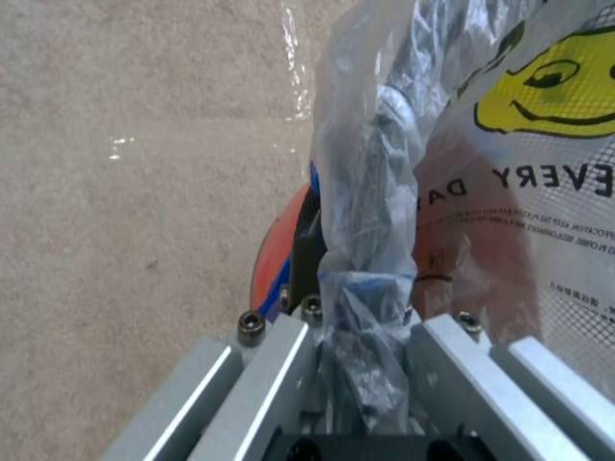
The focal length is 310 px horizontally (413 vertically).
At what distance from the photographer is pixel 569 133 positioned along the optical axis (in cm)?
15.6

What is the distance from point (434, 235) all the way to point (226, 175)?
29.0cm

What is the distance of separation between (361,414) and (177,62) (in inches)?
17.94

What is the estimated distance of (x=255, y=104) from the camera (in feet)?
1.518

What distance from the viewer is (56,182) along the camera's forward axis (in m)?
0.360

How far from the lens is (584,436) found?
0.063 metres

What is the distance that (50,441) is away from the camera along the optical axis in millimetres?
315

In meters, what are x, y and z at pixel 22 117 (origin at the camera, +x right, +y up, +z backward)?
(-0.333, 0.099, -0.362)

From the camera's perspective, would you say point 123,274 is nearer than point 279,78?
Yes

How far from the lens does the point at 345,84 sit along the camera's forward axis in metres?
0.097

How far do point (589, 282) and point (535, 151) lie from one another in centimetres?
6.1

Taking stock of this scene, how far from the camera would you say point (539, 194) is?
0.590ft

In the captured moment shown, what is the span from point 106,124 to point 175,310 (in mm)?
197

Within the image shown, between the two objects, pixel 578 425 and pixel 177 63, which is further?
pixel 177 63

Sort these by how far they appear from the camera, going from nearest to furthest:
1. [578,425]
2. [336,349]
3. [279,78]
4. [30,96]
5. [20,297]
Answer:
[578,425] → [336,349] → [20,297] → [30,96] → [279,78]

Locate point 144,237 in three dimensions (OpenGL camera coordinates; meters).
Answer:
(-0.199, -0.007, -0.379)

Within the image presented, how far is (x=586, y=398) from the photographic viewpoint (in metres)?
0.067

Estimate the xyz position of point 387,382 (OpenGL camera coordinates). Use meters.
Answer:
(0.022, -0.032, -0.088)

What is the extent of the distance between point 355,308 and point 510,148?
141mm

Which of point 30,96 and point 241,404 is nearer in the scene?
point 241,404

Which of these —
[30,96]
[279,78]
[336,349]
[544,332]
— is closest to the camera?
[336,349]

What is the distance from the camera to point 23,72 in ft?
1.217

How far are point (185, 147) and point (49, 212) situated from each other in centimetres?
16.1
